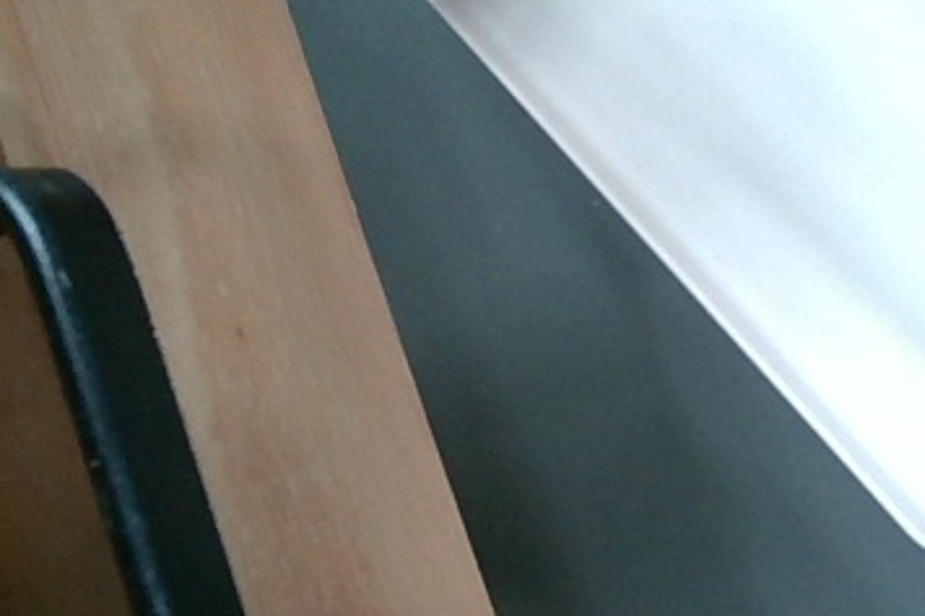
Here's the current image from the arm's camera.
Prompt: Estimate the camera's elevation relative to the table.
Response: 35.7 centimetres.

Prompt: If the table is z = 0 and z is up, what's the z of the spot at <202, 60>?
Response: 19.1 centimetres.

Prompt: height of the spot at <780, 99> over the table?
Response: 0.0 centimetres.

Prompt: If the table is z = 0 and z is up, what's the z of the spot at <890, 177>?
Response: 0.0 centimetres.

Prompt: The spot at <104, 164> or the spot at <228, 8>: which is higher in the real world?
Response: The spot at <104, 164>.

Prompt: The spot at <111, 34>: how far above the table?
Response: 21.2 centimetres.

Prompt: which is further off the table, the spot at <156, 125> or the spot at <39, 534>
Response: The spot at <39, 534>.

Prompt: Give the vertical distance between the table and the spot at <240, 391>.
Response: 21.6 centimetres.

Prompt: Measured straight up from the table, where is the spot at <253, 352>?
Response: 20.9 centimetres.

